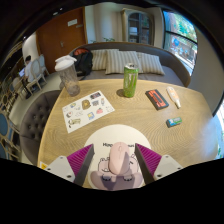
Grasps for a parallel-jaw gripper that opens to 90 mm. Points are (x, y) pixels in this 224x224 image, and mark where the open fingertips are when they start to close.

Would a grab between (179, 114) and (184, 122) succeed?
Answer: No

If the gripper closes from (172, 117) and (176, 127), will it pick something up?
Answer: Yes

